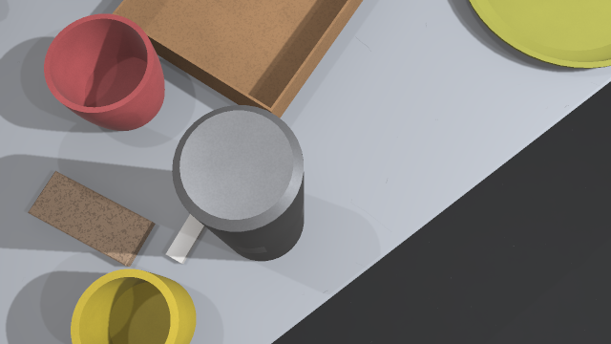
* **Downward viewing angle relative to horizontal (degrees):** 75
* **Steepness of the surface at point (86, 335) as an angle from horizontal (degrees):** 90
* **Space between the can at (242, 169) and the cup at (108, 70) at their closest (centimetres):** 7.2
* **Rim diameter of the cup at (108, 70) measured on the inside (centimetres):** 5.9
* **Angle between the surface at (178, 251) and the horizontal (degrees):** 0
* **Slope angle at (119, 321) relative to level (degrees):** 0
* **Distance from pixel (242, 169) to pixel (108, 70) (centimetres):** 19.8
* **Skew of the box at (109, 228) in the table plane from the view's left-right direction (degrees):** 27
